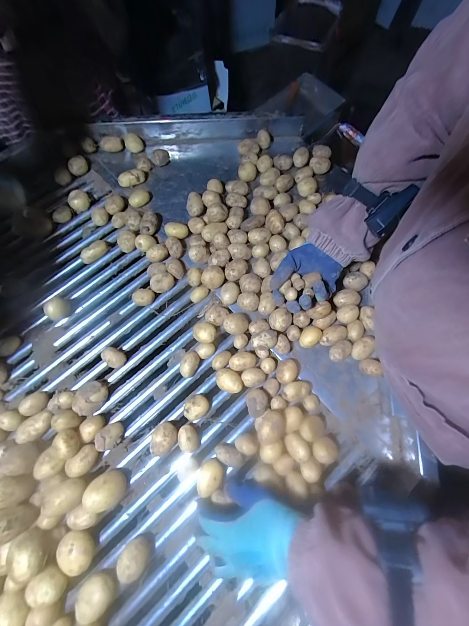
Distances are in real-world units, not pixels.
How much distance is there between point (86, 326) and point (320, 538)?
0.480 m

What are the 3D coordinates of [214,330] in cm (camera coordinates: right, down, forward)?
(-3.5, 3.2, 45.5)

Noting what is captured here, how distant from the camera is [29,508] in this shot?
0.373m

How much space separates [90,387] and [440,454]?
515 mm

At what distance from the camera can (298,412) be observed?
403 millimetres

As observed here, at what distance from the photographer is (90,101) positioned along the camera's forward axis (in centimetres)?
58.2

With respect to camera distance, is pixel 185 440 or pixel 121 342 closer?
pixel 185 440

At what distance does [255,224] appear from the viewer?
0.532 metres

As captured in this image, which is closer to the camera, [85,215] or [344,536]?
[344,536]

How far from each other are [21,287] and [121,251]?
0.198 meters

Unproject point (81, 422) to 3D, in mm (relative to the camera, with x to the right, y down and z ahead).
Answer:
(-246, 176, 415)

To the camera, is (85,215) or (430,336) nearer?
(430,336)

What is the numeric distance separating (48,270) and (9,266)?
68 millimetres

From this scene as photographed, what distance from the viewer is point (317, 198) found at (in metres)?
0.548

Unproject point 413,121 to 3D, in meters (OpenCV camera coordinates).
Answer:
(0.213, -0.228, 0.309)

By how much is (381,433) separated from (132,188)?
2.279 feet

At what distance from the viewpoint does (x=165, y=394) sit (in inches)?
17.74

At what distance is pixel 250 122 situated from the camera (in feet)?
1.942

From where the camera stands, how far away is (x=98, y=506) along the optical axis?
0.360 metres

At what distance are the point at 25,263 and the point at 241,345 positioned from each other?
1.526ft

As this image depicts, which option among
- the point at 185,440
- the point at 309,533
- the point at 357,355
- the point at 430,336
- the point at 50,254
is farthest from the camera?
the point at 50,254

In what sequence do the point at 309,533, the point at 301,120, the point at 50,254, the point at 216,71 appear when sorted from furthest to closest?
the point at 216,71 → the point at 301,120 → the point at 50,254 → the point at 309,533

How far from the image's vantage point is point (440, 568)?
8.50 inches
